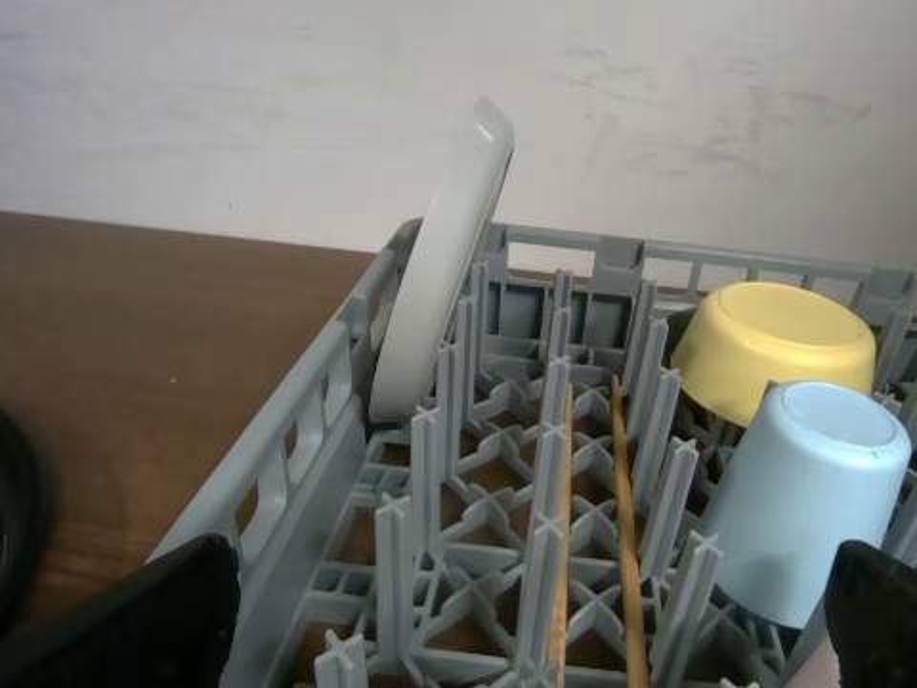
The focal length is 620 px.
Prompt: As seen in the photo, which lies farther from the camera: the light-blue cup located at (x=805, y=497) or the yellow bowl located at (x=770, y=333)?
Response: yellow bowl

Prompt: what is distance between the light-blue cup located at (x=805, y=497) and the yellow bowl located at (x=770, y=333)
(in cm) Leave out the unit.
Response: 12.1

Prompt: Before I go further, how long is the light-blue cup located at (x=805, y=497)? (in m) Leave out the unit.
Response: 0.102

